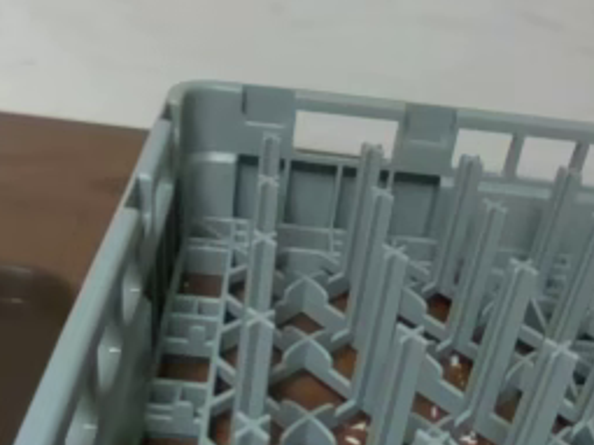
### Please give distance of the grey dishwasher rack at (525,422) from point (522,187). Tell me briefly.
They're about 186 millimeters apart.

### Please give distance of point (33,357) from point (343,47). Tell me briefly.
They're about 330 millimeters apart.

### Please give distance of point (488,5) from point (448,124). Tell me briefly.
They're about 161 millimeters apart.

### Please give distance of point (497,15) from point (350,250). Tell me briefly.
They're about 241 millimeters apart.

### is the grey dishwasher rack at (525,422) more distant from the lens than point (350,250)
no

